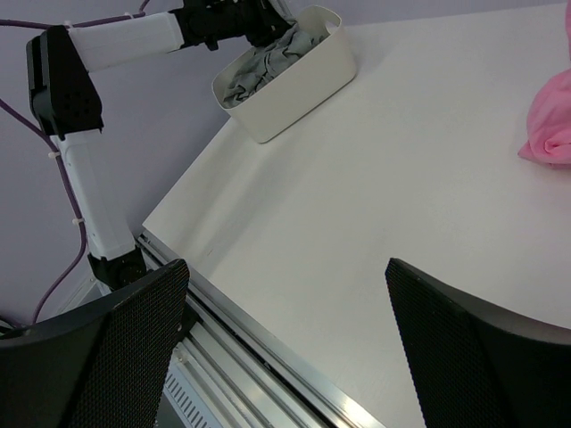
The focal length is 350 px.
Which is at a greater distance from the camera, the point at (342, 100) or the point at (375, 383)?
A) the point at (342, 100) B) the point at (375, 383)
A) the point at (342, 100)
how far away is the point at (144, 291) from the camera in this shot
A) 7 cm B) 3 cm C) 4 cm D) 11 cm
D) 11 cm
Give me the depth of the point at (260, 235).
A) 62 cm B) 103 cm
A) 62 cm
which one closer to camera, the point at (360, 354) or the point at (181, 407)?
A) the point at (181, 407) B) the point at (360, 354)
B) the point at (360, 354)
